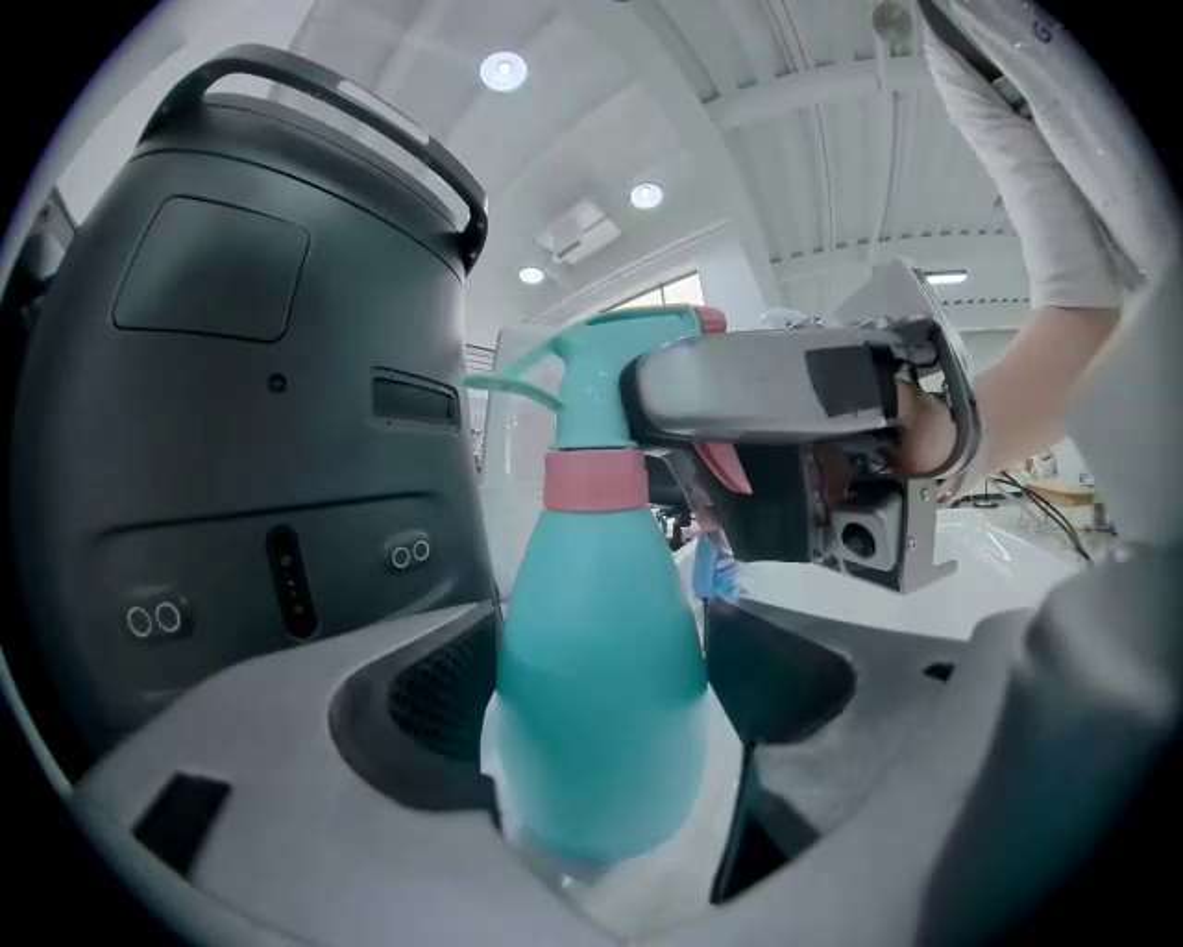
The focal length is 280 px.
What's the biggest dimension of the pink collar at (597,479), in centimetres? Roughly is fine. 3 cm
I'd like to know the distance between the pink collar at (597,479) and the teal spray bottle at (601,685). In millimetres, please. 53 mm
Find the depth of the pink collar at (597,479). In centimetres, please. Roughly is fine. 7 cm
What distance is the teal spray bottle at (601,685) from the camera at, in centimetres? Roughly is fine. 6 cm
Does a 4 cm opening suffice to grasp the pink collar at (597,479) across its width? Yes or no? yes
